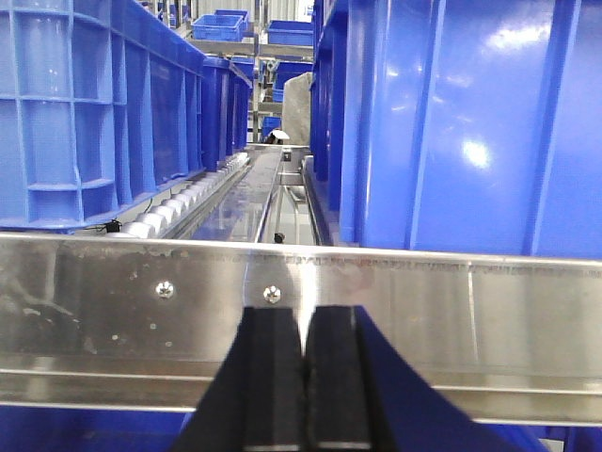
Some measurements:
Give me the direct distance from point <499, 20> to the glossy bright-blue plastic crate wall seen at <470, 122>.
0.055 metres
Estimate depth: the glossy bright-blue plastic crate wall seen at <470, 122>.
0.264 metres
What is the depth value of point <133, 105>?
0.385 metres
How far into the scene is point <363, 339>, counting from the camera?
0.097 metres
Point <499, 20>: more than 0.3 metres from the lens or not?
no
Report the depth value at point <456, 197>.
0.272 metres
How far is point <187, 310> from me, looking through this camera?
0.254 metres
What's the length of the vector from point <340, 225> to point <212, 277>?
0.092 metres
